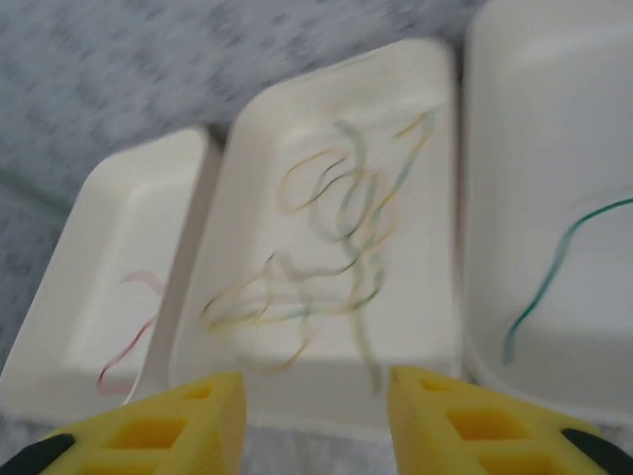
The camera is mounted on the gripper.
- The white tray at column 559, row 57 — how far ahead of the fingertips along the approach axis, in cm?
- 36.0 cm
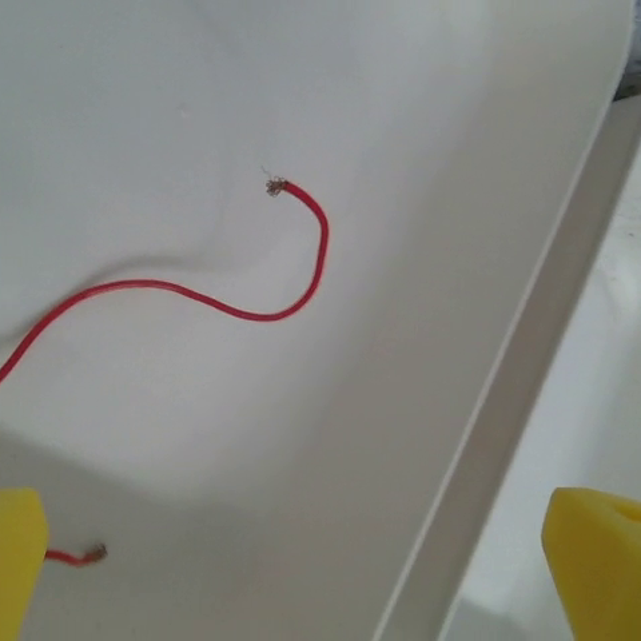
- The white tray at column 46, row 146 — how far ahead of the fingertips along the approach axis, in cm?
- 10.0 cm
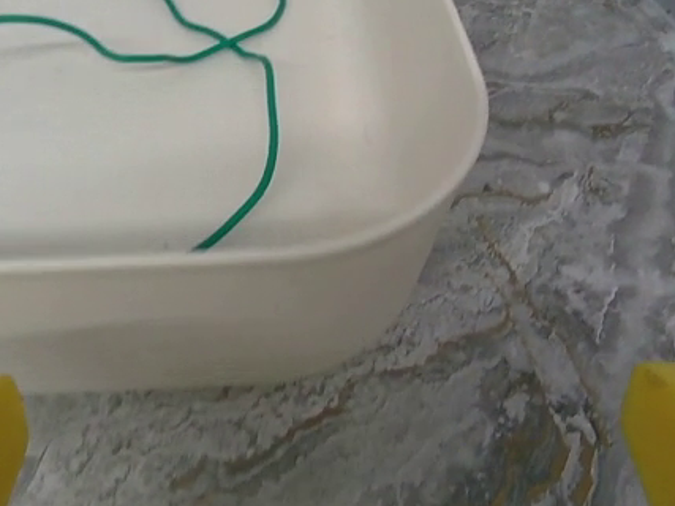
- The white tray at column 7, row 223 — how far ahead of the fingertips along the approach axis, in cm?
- 10.7 cm
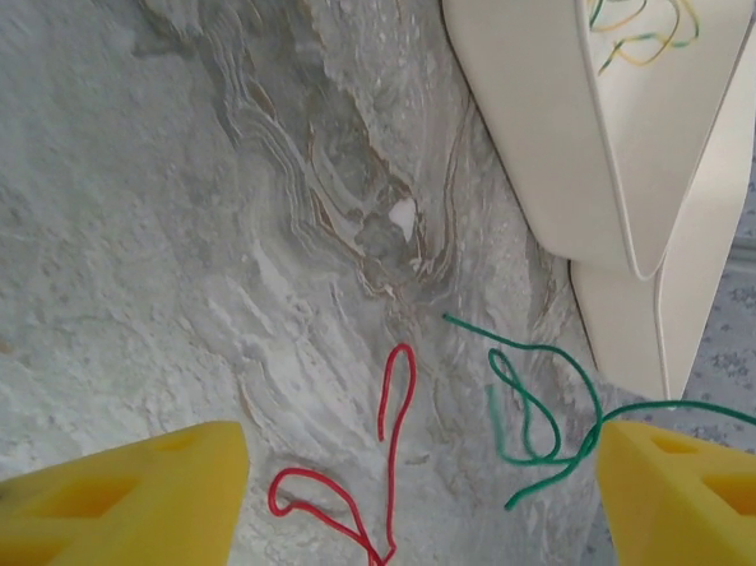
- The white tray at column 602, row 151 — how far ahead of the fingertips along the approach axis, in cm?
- 17.1 cm
